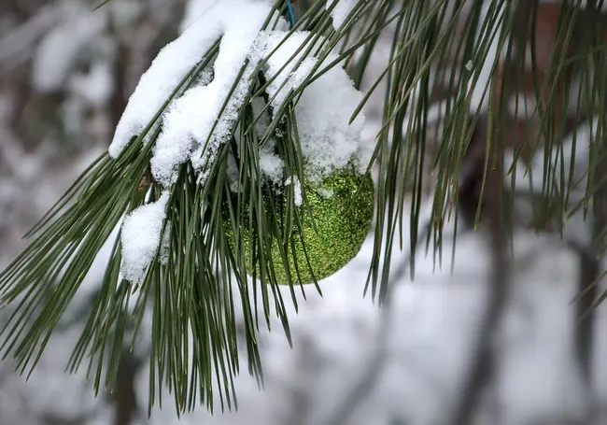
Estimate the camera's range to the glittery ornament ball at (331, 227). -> Approx. 48.8 centimeters.
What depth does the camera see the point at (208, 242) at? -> Approx. 44.1 centimeters.
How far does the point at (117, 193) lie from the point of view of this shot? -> Approx. 45.6 centimeters.
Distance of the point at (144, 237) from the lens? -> Approx. 43.2 centimeters.
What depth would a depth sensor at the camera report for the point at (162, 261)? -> Approx. 44.1 centimeters.
